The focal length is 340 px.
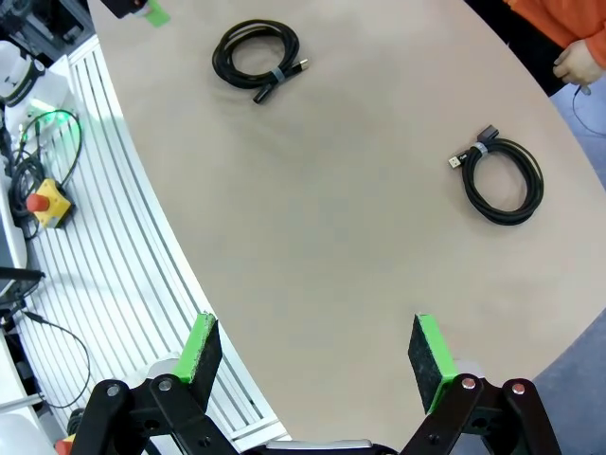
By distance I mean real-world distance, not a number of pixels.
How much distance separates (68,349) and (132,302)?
0.709 ft

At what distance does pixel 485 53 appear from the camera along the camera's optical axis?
439 millimetres

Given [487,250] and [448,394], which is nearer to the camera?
[448,394]

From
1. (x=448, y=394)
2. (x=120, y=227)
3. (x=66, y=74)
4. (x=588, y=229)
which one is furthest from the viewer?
(x=66, y=74)

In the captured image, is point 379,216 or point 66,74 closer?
point 379,216

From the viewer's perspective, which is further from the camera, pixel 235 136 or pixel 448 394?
pixel 235 136

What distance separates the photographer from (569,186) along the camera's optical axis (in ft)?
1.323

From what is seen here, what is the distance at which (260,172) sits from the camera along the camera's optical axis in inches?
17.40

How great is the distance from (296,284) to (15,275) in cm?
54.5

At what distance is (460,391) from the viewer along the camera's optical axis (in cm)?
9.0

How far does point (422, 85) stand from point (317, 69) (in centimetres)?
15.2

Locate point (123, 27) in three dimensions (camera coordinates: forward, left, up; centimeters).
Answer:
(50.6, 34.5, 39.3)

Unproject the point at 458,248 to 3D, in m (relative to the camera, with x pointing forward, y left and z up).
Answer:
(0.408, -0.196, -0.018)

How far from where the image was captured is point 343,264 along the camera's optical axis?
0.418 metres

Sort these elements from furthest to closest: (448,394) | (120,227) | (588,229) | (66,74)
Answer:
1. (66,74)
2. (120,227)
3. (588,229)
4. (448,394)

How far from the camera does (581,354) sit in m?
1.136

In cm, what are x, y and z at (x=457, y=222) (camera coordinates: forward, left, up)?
(41.3, -19.7, 1.6)

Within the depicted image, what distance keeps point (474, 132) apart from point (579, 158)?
0.197 m

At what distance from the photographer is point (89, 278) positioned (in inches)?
23.71

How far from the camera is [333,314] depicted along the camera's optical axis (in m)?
0.412

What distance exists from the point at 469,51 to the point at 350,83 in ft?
0.678

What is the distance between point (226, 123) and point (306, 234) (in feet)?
0.631

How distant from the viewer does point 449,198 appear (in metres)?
0.417
